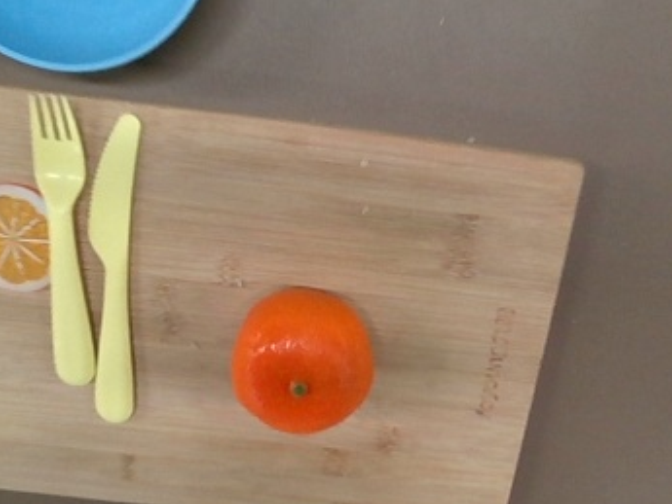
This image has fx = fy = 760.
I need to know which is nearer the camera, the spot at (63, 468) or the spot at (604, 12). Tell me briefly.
The spot at (604, 12) is closer to the camera.
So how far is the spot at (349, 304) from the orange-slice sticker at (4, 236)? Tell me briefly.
approx 18.9 cm
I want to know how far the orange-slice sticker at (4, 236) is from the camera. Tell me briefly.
Estimated at 41.0 cm.
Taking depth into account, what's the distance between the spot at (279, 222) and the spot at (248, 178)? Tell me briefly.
Roughly 2.9 cm in a straight line.
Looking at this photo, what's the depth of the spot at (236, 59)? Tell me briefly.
39.7 cm or so.
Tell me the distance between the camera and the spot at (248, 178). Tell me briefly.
Around 40.5 cm.
